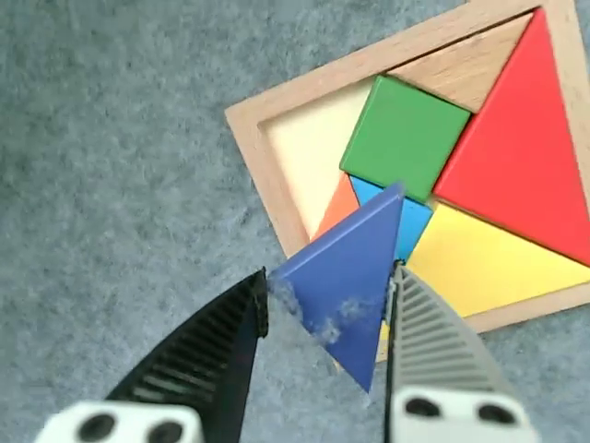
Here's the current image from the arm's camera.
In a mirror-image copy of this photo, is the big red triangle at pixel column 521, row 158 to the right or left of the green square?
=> Left
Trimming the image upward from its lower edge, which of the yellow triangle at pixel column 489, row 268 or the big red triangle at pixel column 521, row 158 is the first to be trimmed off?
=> The yellow triangle
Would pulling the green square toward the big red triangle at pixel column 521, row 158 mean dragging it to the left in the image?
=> No
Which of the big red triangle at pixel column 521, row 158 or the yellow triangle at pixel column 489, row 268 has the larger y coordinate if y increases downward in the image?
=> The yellow triangle
